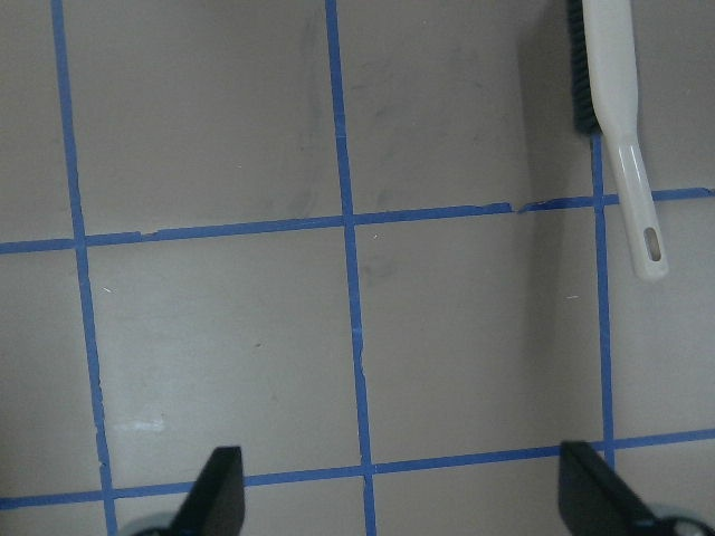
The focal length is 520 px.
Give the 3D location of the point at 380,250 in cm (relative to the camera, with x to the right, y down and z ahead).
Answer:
(1.5, -1.3, 48.4)

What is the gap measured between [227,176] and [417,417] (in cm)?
28.8

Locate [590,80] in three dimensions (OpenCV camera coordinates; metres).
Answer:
(0.192, -0.156, 0.438)

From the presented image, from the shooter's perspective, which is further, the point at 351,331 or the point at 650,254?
the point at 351,331

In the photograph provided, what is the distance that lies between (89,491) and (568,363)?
0.472m

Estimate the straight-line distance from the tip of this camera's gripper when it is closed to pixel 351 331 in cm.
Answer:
32.9

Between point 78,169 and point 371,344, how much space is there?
0.311 meters

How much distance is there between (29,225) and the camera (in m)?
0.465

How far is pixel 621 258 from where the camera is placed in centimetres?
49.6

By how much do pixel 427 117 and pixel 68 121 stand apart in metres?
0.324

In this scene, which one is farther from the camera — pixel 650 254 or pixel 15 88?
pixel 15 88

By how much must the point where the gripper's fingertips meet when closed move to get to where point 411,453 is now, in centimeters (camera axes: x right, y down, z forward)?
(3.5, 12.3, 33.9)

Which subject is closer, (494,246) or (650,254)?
(650,254)

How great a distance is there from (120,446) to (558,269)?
0.447 meters

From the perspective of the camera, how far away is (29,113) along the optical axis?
0.459 m

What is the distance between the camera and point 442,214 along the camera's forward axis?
0.485m

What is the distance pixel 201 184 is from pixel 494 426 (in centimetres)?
35.9

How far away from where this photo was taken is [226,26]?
18.24 inches

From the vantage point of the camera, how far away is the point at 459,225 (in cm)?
48.6

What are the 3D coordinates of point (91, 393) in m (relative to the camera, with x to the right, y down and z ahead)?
(-0.254, 0.120, 0.479)

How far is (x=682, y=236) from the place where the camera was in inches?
19.59

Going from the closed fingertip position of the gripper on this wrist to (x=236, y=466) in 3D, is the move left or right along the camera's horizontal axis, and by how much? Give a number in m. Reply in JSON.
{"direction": "left", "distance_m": 0.044}

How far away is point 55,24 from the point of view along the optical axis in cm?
45.5

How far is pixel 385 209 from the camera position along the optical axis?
0.482 m

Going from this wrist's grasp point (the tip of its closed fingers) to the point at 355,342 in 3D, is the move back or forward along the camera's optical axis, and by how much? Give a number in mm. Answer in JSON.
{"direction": "forward", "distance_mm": 329}
